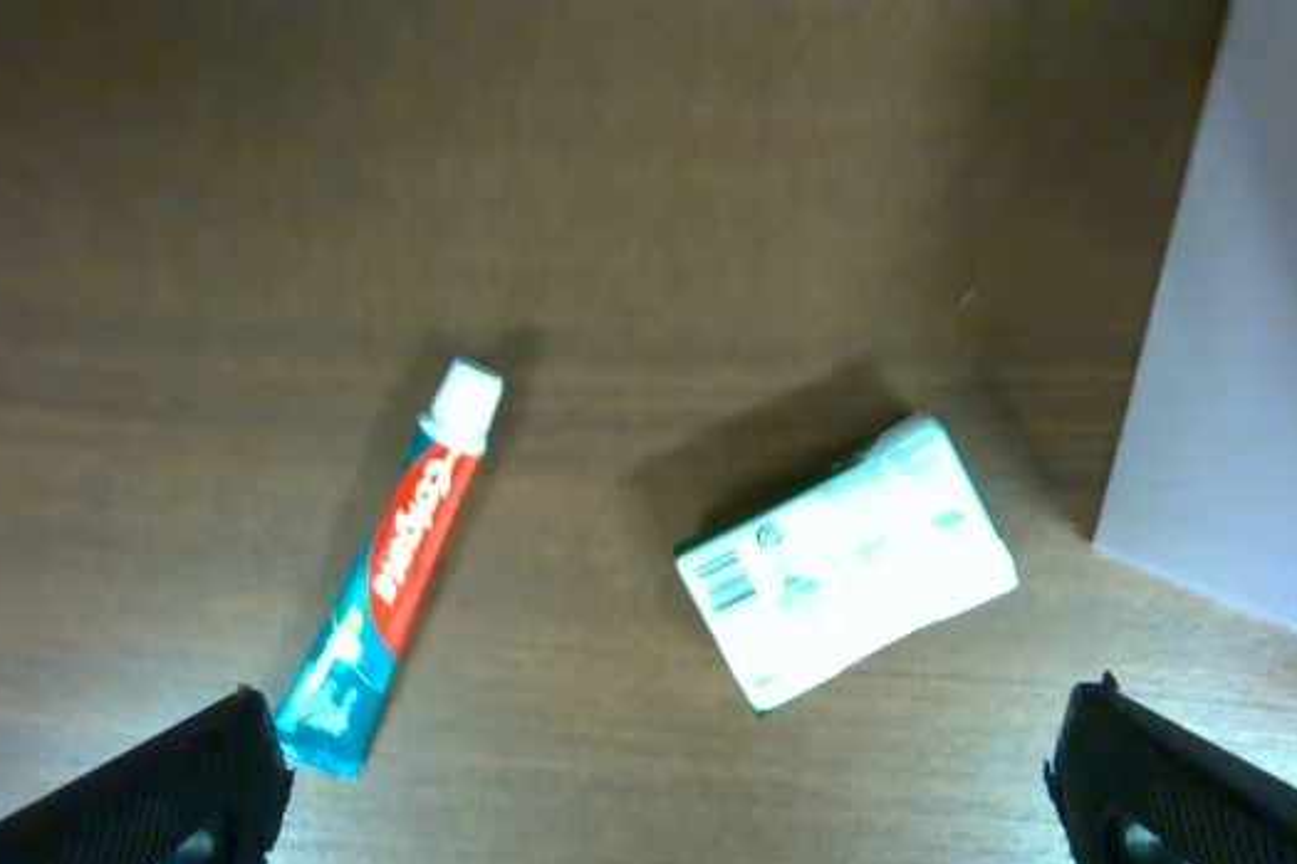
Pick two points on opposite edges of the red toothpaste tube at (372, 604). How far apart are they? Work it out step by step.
Physical size ≈ 13.9 cm
Edges: (310, 767), (465, 362)
Apparent size = √((465 - 310)² + (767 - 362)²) = 434 px
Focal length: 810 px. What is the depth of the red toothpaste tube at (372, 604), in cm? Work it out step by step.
Depth = focal length · physical size / apparent size = 810 · 13.9 / 434 = 25.9 cm
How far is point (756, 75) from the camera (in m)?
0.250
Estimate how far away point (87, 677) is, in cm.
27.2
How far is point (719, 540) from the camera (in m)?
0.225
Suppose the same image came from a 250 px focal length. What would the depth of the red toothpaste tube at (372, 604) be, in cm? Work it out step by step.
Depth = focal length · physical size / apparent size = 250 · 13.9 / 434 = 8.0 cm
